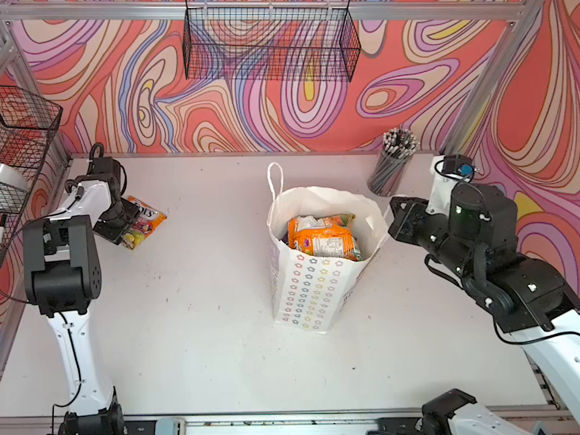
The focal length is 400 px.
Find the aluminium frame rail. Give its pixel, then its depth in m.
(200, 10), 0.902 m
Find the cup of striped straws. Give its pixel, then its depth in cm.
(400, 145), 101.6 cm
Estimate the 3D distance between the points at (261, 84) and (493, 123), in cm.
62.8
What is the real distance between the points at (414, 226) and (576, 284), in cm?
46.6
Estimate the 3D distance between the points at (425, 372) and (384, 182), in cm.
48.6
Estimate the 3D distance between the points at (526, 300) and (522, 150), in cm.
65.6
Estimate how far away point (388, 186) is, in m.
1.12
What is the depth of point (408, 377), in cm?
83.6
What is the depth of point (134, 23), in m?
0.97
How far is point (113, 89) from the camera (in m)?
1.11
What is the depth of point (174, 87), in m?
1.10
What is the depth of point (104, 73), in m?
1.06
